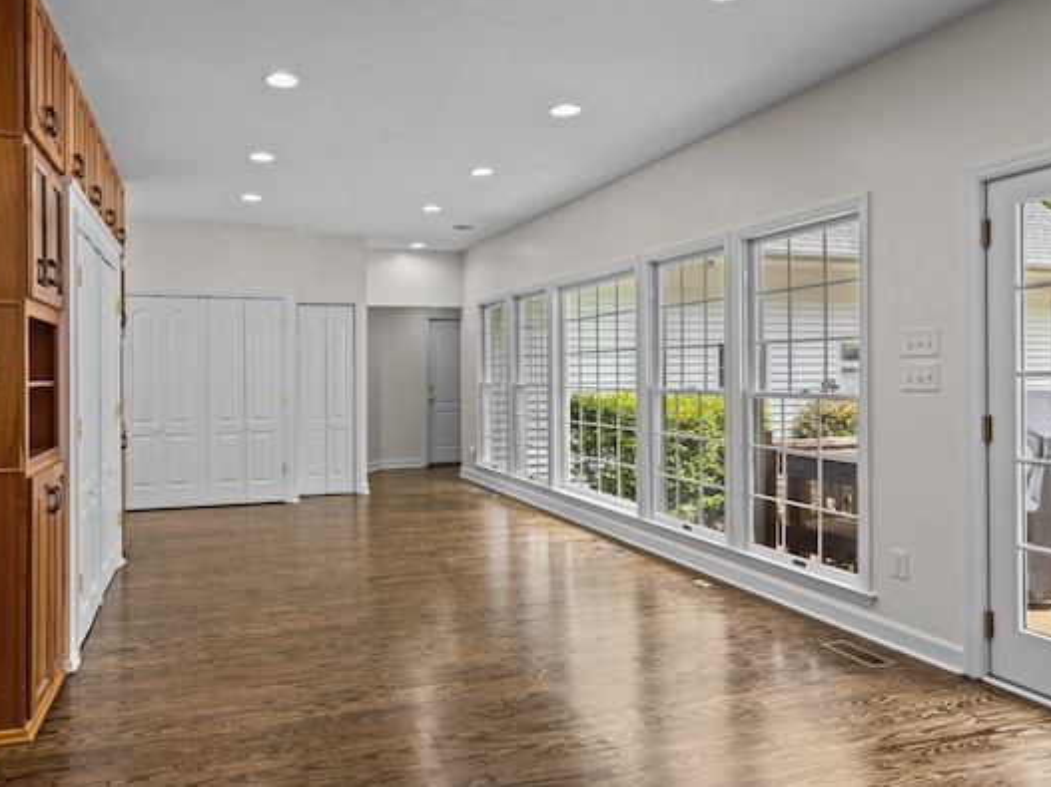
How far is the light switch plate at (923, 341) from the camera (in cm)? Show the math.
Edges: (901, 343), (940, 343)
Physical span ≈ 17.4 cm
Span in pixels = 940 − 901 = 39 px
Focal length ≈ 750 px
Depth = focal length × physical span ÷ span in pixels = 750 × 17.4 ÷ 39 = 334.6 cm
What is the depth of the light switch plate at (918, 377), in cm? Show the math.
Edges: (901, 377), (940, 377)
Physical span ≈ 17.2 cm
Span in pixels = 940 − 901 = 39 px
Depth = focal length × physical span ÷ span in pixels = 750 × 17.2 ÷ 39 = 330.8 cm
